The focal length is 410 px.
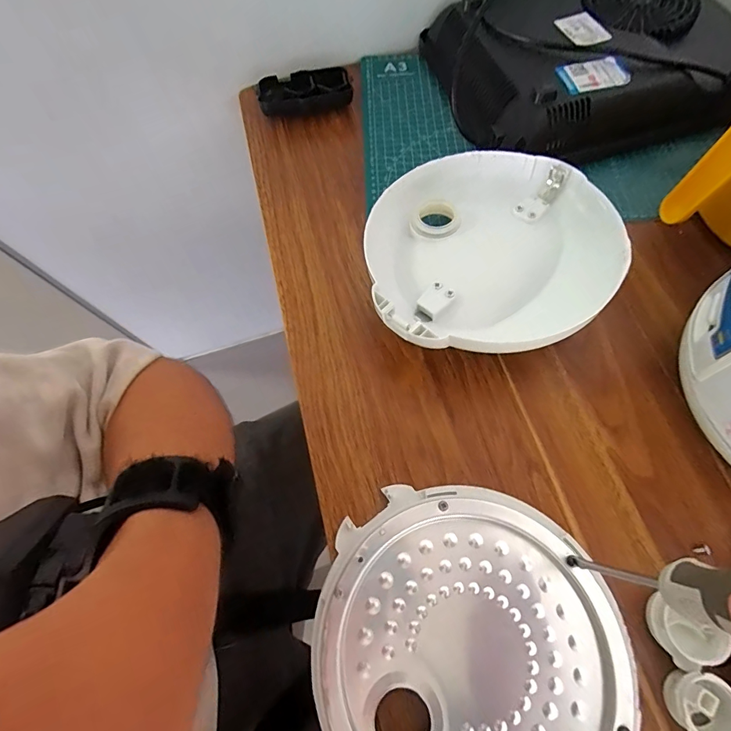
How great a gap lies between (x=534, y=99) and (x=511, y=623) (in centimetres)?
45.3

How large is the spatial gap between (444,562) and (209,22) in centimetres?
46.8

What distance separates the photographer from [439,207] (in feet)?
1.231

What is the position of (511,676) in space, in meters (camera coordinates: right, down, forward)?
(0.089, 0.190, 0.250)

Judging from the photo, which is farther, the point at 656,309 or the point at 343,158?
the point at 343,158

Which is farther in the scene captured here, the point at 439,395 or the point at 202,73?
the point at 202,73

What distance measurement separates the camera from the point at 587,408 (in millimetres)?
331

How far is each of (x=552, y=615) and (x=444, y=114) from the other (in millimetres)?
507

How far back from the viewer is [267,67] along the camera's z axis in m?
0.463

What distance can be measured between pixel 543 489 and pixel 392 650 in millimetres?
152

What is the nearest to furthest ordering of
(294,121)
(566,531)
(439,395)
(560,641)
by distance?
(560,641), (566,531), (439,395), (294,121)

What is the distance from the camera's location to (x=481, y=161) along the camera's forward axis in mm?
383

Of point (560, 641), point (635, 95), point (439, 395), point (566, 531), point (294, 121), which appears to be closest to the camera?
point (560, 641)

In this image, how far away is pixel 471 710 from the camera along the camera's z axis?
0.802ft

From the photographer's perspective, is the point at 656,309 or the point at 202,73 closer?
the point at 656,309

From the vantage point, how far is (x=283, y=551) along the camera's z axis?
1.558 ft

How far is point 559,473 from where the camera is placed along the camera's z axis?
31.0 centimetres

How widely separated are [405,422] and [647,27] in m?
0.516

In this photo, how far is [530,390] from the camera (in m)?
0.337

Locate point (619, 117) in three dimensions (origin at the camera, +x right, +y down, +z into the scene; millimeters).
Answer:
(260, -254, 419)

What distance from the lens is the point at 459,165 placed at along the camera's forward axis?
384 millimetres

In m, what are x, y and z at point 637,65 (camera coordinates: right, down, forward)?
(0.277, -0.306, 0.418)

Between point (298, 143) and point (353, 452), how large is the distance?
0.366m
